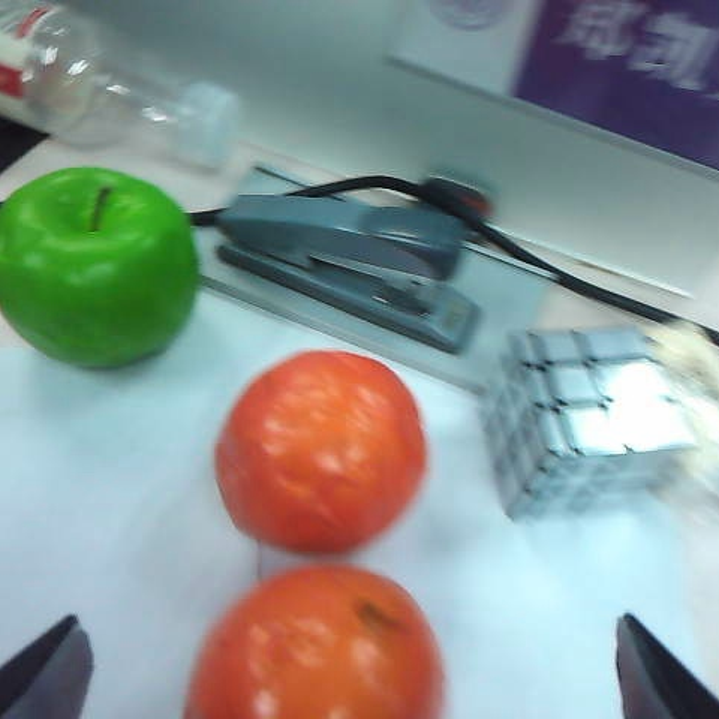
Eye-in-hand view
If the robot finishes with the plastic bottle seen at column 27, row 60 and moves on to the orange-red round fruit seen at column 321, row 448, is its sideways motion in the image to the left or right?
right
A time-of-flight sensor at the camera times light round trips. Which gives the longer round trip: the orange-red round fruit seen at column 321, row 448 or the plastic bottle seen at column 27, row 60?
the plastic bottle
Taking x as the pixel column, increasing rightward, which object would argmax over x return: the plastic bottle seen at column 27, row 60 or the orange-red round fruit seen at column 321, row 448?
the orange-red round fruit
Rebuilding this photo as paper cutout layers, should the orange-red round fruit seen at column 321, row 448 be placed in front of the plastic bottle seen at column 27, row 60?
yes
